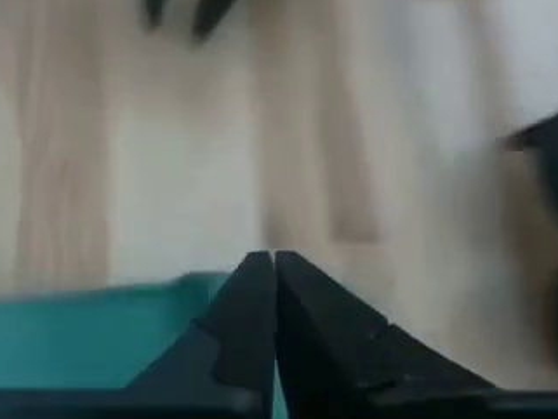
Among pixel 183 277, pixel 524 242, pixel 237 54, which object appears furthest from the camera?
pixel 524 242

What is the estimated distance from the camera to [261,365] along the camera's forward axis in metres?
0.07

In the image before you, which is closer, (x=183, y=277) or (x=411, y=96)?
(x=183, y=277)

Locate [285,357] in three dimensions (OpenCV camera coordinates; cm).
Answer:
(0.1, 2.4, 9.5)

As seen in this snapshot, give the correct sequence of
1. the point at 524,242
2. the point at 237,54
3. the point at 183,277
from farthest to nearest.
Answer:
1. the point at 524,242
2. the point at 237,54
3. the point at 183,277

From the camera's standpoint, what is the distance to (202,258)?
306 mm

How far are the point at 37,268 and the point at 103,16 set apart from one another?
0.490ft

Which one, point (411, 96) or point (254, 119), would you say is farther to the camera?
point (411, 96)

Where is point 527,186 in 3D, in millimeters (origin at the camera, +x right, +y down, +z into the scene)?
(172, -16, 412)

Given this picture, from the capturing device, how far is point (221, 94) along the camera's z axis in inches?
13.20

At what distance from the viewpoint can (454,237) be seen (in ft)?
1.24

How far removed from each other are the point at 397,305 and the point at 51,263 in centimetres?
20.0

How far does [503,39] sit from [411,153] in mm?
137

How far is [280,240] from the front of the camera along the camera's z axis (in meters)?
0.33

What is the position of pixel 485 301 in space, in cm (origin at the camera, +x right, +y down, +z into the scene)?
(12.9, 5.7, 37.5)

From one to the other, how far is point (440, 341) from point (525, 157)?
0.15 metres

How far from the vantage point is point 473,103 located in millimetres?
411

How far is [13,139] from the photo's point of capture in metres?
0.28

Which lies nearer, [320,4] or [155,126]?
[155,126]

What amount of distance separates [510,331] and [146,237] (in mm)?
237

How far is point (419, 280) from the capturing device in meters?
0.36

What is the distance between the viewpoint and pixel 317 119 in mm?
358

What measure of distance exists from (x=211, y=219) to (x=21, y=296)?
0.11 meters
